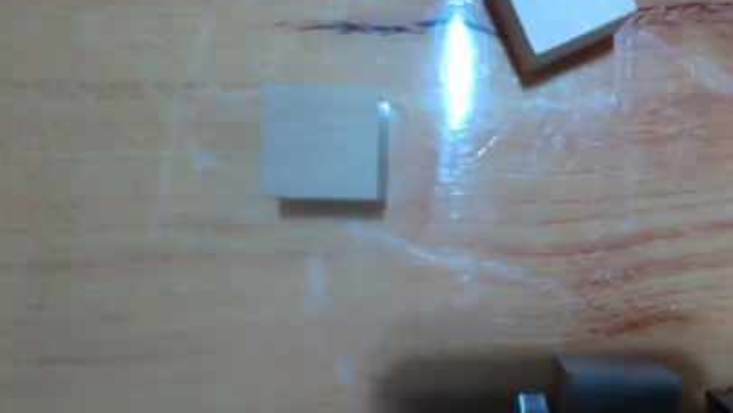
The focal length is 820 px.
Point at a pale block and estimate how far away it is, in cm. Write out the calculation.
Position in the image: (326, 122)
Opposite edges: (262, 143), (386, 143)
Size in pixels = 386 - 262 = 124 px
Actual size ≈ 3.1 cm
Depth = focal length · actual size / size in pixels = 820 · 3.1 / 124 = 20.5 cm
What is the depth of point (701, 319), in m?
0.246
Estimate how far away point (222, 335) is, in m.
0.239
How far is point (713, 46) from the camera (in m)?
0.245
